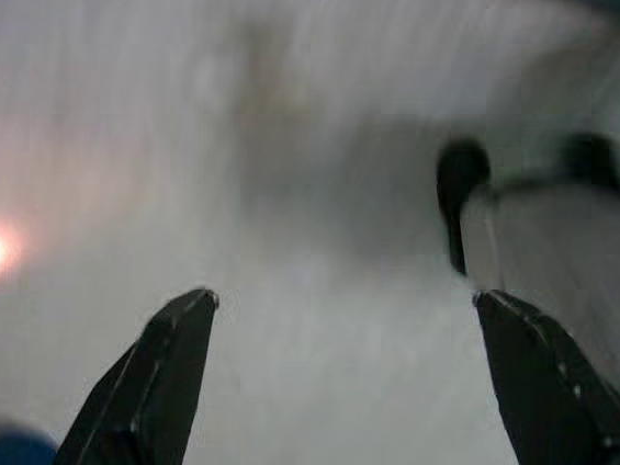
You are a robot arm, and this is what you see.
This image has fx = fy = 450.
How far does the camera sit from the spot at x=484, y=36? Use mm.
507 millimeters
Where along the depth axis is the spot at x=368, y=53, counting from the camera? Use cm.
52.5 centimeters
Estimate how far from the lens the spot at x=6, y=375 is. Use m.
0.856 meters
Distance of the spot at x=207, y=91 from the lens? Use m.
0.566 meters
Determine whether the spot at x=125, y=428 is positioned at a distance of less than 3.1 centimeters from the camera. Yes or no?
No
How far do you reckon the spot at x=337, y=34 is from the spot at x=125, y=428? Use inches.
20.8 inches
